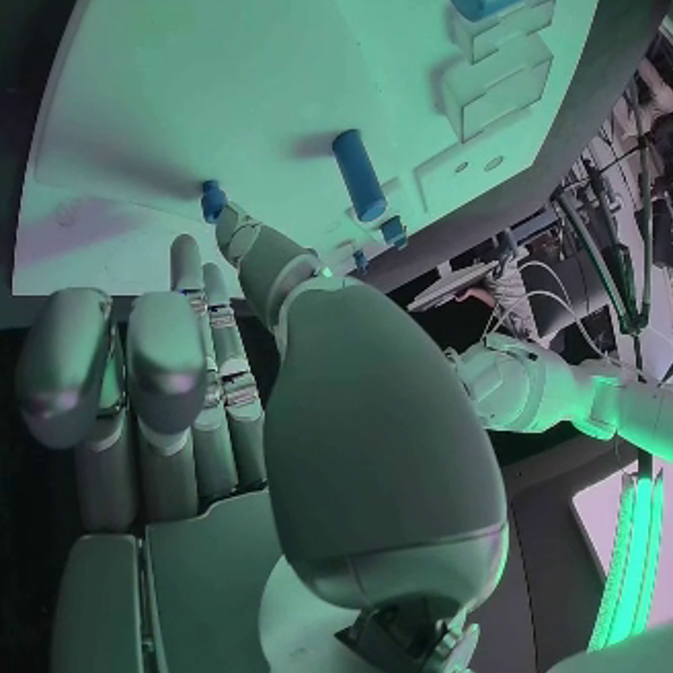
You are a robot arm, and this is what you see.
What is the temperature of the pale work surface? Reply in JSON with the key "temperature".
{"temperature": "cannot tell from the photo"}

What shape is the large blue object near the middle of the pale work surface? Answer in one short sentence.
It is a cylinder.

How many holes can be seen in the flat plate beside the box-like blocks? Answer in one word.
Two

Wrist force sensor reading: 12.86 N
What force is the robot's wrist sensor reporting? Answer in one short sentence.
The wrist force sensor reads 12.86 N.

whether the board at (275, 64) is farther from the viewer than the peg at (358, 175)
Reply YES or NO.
NO

